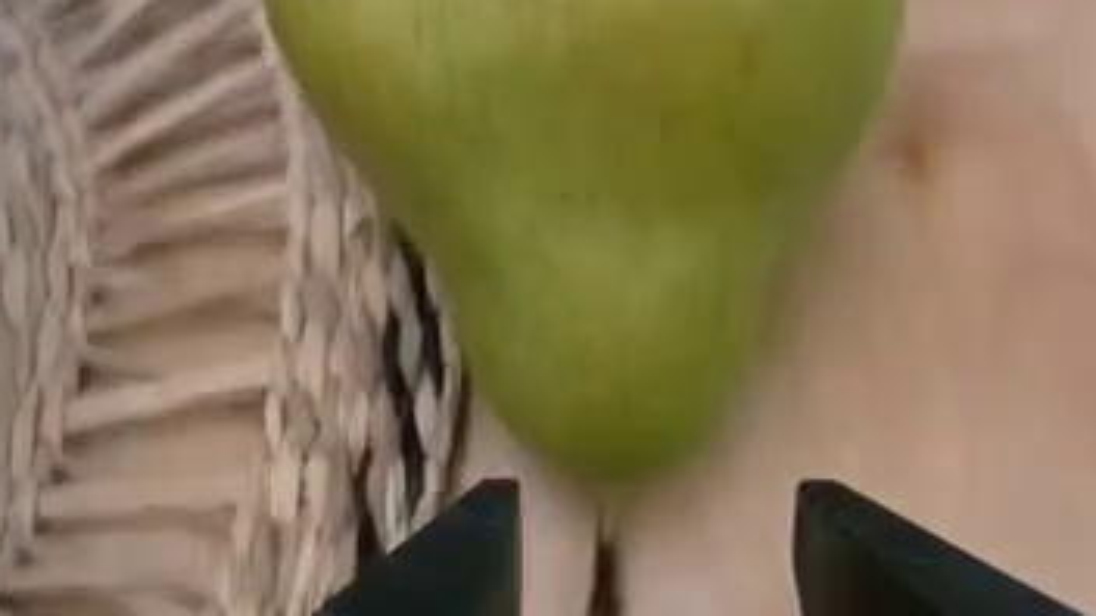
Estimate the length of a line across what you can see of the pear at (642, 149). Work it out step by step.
Real size ≈ 6.1 cm
Endpoints: (340, 149), (851, 149)
Size in pixels = 851 − 340 = 511 px
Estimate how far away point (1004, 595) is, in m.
0.077
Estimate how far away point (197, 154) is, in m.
0.177
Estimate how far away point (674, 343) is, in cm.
11.9
